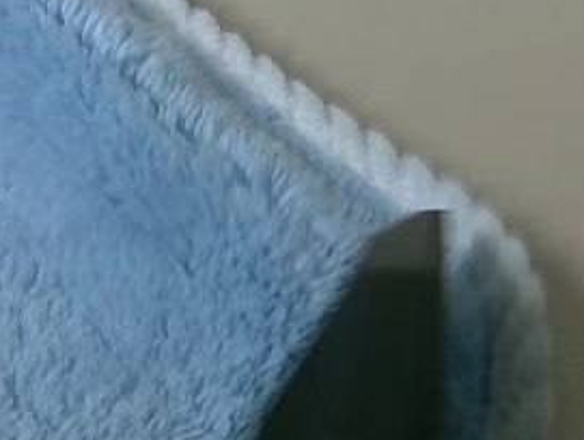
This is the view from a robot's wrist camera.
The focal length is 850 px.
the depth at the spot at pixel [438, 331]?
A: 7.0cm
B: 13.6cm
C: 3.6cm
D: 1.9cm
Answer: A
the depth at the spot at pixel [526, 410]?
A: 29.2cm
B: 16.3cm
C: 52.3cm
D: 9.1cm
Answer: D
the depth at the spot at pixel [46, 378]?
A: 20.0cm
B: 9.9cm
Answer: B
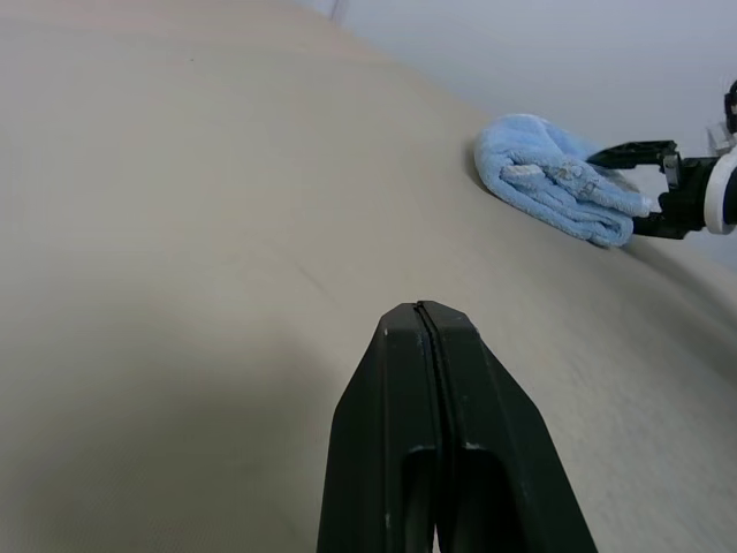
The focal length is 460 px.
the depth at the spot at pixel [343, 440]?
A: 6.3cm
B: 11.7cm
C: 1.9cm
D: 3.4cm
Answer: A
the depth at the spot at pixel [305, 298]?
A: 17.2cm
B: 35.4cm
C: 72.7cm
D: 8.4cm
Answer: A
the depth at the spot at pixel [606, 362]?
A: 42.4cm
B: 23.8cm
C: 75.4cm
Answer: B
